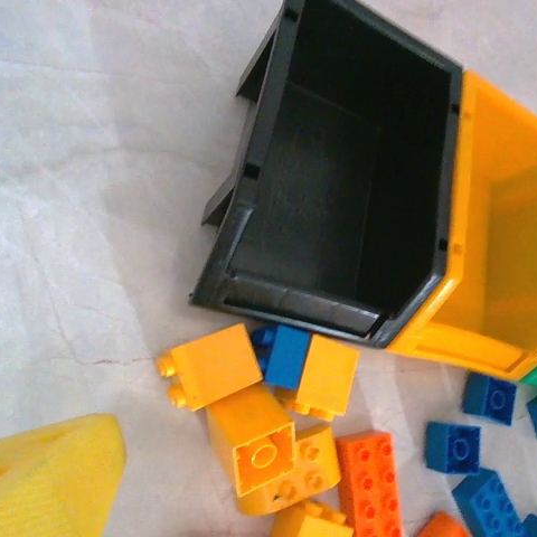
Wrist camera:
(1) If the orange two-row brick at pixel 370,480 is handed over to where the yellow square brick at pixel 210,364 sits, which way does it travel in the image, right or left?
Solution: Left.
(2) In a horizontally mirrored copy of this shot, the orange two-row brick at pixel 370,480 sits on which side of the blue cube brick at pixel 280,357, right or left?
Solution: Left.
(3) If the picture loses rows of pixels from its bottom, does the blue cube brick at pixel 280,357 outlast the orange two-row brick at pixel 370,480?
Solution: Yes.
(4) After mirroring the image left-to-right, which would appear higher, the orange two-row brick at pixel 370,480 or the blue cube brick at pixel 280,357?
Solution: The blue cube brick.
